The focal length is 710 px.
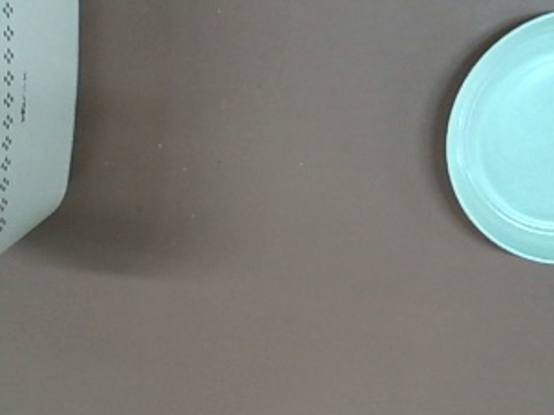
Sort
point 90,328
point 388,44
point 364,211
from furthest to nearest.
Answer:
point 90,328 > point 364,211 > point 388,44

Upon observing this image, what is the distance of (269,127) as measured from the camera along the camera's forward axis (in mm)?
566

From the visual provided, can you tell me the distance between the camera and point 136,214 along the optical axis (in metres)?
0.592

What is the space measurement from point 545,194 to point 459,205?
6.7cm

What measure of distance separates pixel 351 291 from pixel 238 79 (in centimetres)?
20.1

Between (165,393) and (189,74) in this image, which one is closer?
(189,74)

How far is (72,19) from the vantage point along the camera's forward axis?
510mm

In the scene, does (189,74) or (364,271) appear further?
(364,271)

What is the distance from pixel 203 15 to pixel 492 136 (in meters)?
0.243

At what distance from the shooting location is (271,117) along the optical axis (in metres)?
0.564

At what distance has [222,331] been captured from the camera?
0.619m

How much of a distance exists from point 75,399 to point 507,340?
38.5cm

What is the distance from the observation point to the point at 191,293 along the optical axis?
60.9 cm

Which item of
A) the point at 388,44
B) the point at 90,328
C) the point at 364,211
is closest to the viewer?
the point at 388,44

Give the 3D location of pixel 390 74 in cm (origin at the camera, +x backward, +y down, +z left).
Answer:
(-55.0, -10.4, -8.8)

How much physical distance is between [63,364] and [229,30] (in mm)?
330

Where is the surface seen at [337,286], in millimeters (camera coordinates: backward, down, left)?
(-601, 66, -51)

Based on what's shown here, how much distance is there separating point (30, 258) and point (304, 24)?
0.304m

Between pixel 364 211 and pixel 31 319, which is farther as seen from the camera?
pixel 31 319

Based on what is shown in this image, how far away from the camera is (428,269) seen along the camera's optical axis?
23.35 inches

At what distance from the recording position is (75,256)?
1.985 ft

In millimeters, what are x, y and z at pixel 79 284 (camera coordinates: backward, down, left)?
(-612, 66, 170)

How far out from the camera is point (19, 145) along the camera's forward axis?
1.467ft
